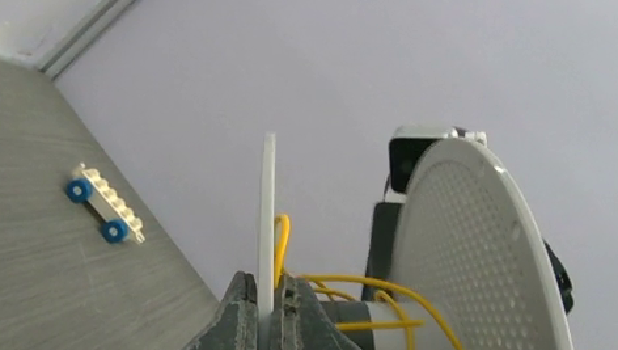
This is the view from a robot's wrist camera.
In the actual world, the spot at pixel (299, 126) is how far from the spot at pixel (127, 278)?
Looks like 35.0 cm.
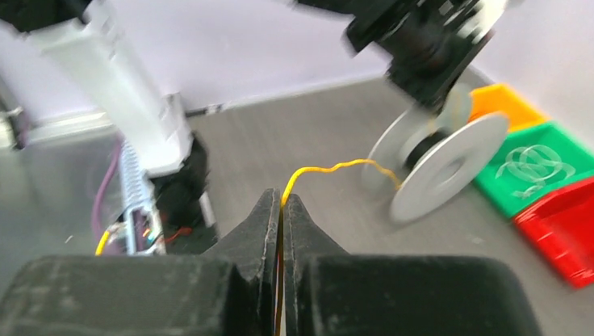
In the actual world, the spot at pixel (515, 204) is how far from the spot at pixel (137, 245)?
Looks like 58.1 cm.
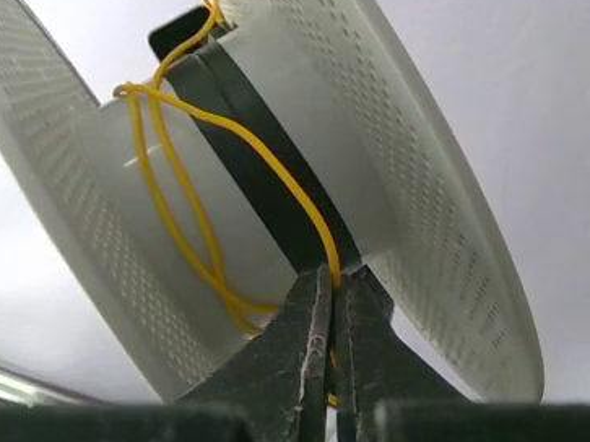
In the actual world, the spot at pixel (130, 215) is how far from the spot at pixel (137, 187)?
Looks like 0.7 cm.
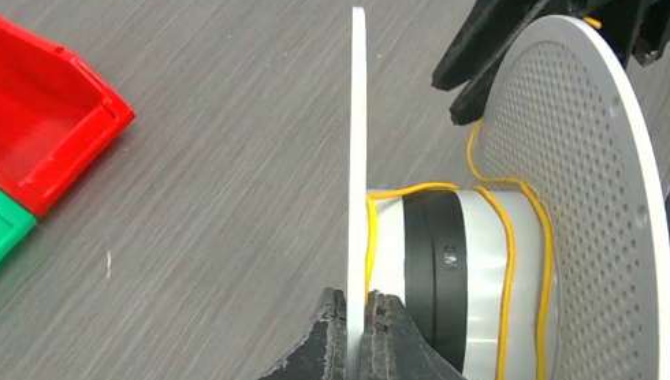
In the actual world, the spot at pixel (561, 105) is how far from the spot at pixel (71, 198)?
Looks like 46.8 cm.
